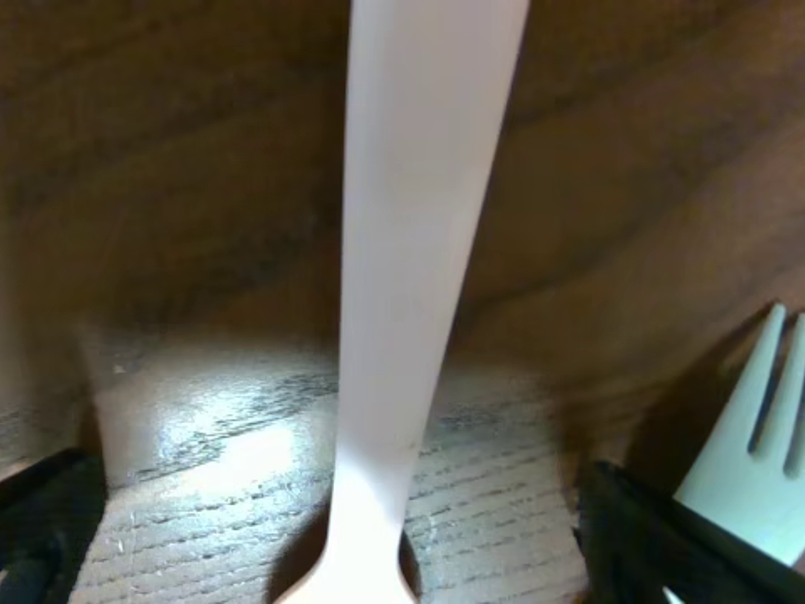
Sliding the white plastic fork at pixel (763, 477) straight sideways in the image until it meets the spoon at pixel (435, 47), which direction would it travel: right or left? Left
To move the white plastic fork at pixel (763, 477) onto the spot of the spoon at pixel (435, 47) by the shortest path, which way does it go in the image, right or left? Left
